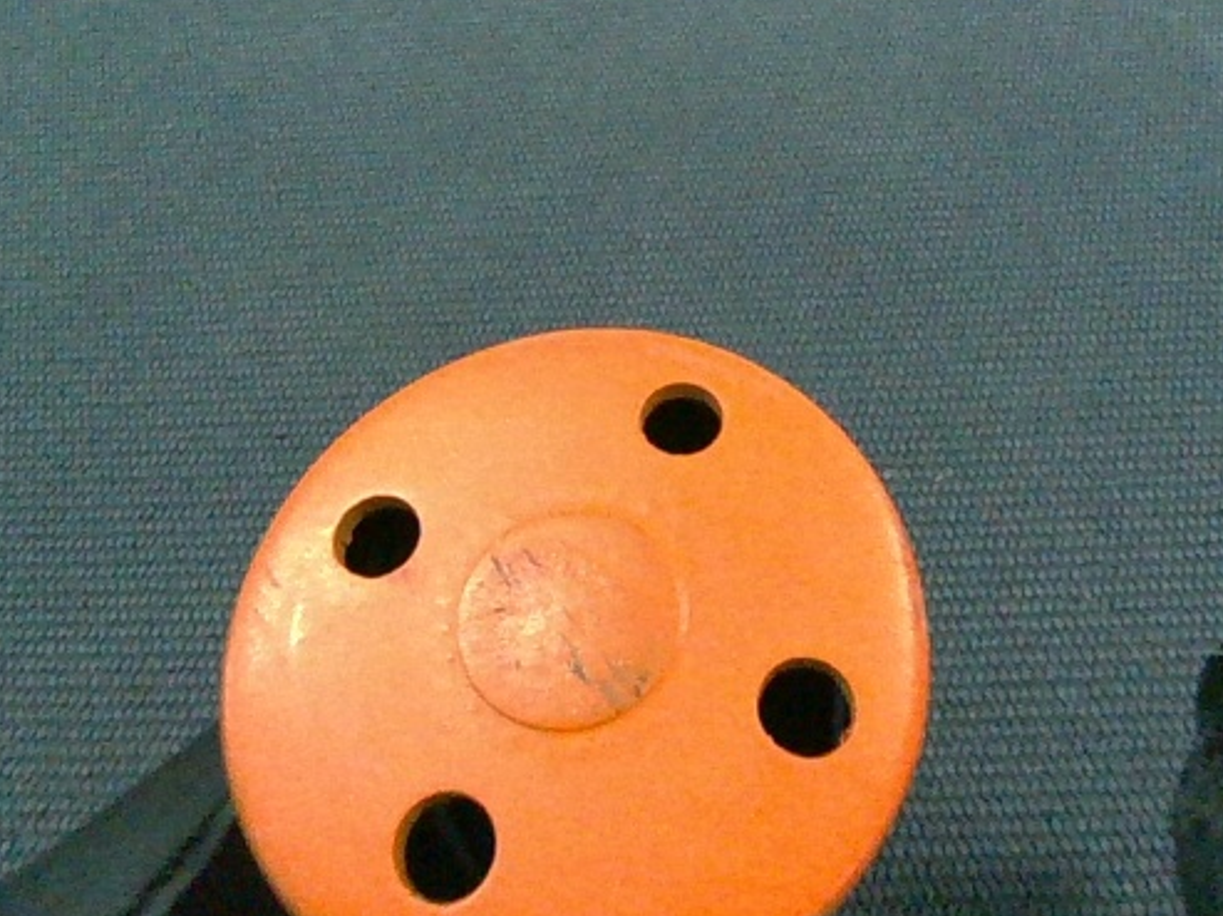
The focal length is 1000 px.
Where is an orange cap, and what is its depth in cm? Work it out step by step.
Position in the image: (576, 698)
Endpoints: (226, 662), (929, 662)
Size in pixels = 929 - 226 = 703 px
Physical size ≈ 4.9 cm
Distance from the camera = focal length * physical size / size in pixels = 1000 * 4.9 / 703 = 7.0 cm
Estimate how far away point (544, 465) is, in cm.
7.4
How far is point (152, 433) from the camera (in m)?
0.166
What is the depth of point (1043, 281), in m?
0.176
